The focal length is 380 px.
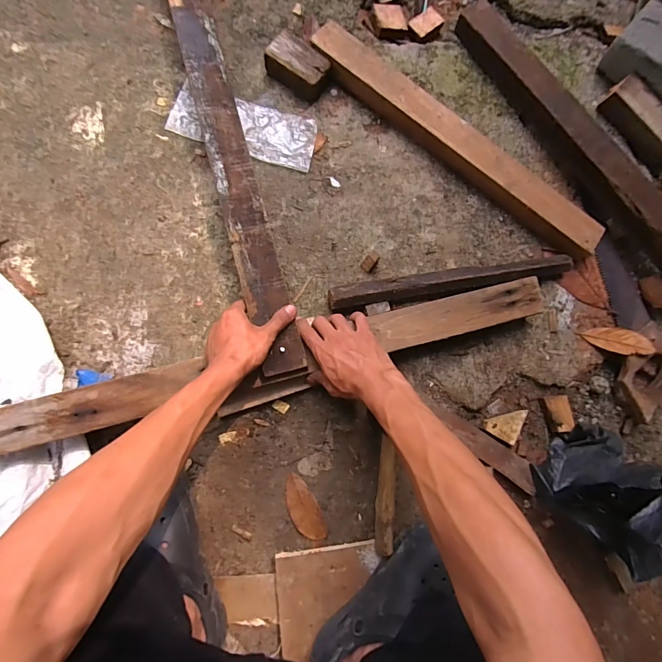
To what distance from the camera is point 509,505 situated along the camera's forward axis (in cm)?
29.5

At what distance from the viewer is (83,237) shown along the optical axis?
575 mm

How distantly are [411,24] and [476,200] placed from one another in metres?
0.36

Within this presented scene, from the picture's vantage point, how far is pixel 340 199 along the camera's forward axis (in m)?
0.62

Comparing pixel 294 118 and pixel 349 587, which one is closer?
pixel 349 587

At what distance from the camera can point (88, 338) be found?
558 mm

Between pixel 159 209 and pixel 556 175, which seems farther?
pixel 556 175

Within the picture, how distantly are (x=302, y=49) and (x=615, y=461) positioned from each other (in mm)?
752

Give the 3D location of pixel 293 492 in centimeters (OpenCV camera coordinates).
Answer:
(-5.6, 24.3, 56.6)

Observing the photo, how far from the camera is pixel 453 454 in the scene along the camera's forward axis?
340 mm

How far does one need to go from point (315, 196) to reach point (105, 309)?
0.37m

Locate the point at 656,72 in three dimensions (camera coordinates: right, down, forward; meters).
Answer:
(0.546, -0.433, 0.631)

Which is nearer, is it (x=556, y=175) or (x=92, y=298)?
(x=92, y=298)

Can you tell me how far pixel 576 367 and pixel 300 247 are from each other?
50.1cm

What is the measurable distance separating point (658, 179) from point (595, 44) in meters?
0.28

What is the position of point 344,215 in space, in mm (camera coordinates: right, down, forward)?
(23, -190, 620)

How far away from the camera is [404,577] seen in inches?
20.08

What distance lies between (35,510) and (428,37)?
0.89m

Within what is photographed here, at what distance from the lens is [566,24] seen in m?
0.71

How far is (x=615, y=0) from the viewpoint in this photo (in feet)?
2.38

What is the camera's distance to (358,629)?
488 mm
